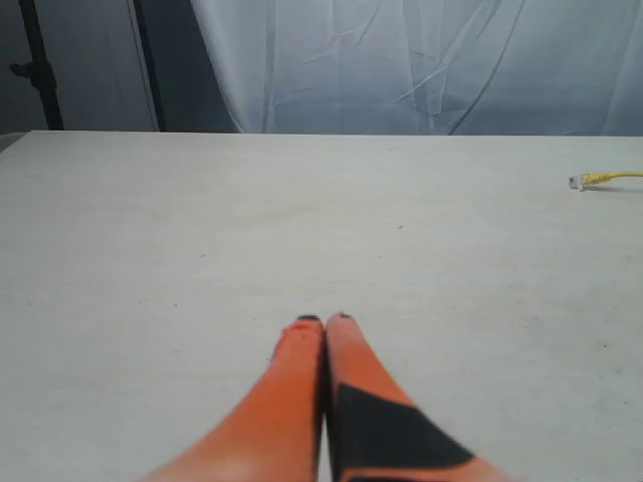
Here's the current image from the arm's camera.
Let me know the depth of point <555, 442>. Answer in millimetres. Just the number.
290
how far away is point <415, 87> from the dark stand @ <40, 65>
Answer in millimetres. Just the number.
528
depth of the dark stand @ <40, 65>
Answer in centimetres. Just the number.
68.9
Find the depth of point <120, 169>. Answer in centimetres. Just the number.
58.9
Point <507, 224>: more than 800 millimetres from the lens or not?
No
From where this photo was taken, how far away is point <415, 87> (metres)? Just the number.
0.733
